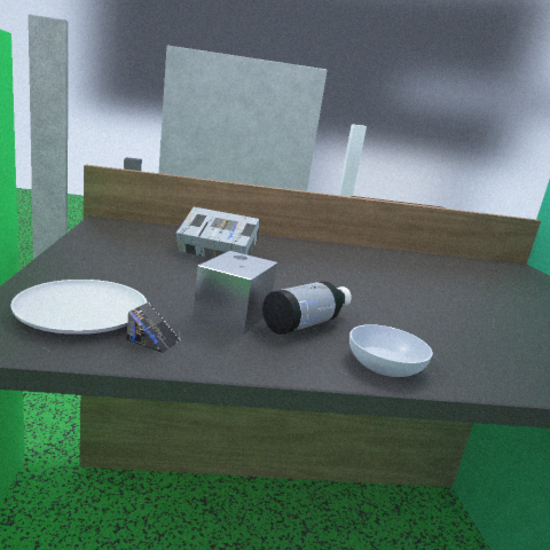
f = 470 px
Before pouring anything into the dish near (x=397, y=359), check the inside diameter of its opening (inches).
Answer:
3.9 inches
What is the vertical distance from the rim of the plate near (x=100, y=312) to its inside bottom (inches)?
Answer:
0.5 inches
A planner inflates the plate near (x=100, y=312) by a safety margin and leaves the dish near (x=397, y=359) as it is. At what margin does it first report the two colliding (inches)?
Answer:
10.6 inches
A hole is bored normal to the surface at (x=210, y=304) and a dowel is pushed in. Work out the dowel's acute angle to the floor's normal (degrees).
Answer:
90 degrees
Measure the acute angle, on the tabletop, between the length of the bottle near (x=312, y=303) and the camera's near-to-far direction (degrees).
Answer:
43 degrees
